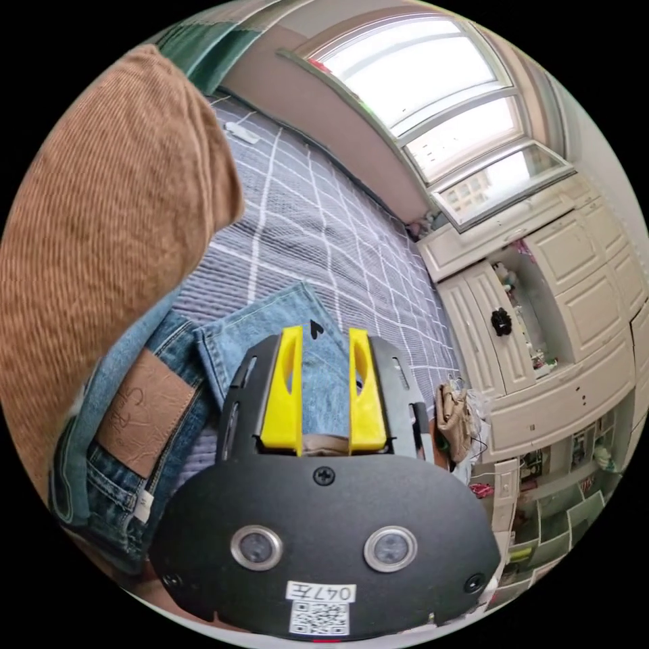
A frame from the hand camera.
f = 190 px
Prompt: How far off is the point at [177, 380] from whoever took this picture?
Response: 0.283 meters

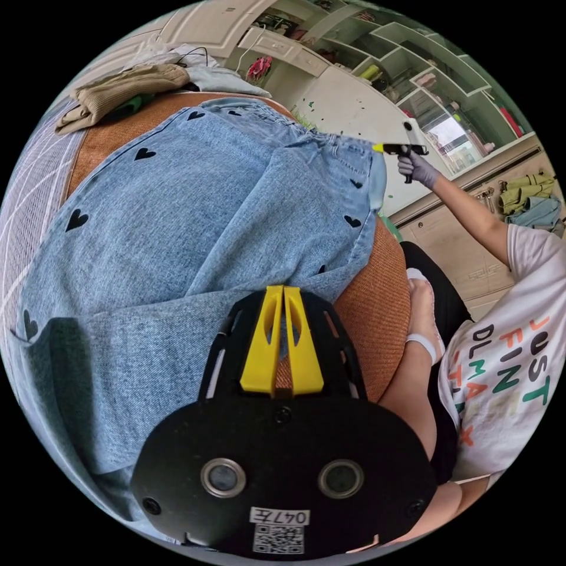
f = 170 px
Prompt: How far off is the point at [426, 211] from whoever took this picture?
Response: 1.865 meters

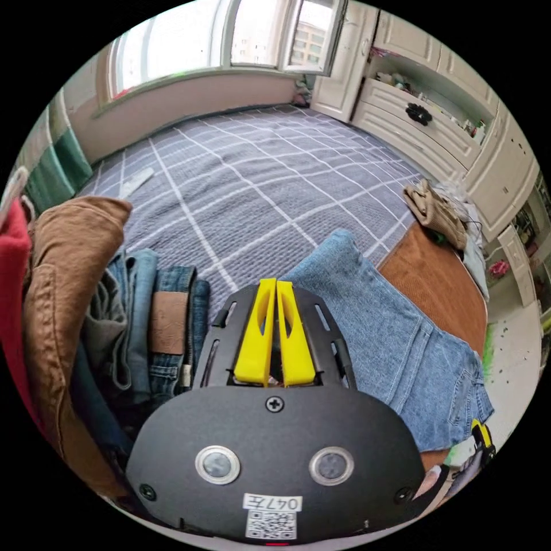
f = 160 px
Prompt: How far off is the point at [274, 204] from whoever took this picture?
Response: 0.823 meters

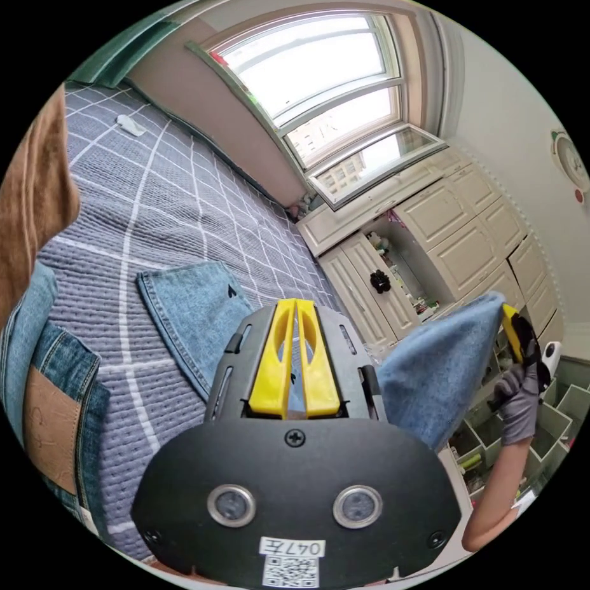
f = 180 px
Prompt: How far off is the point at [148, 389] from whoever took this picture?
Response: 0.331 meters

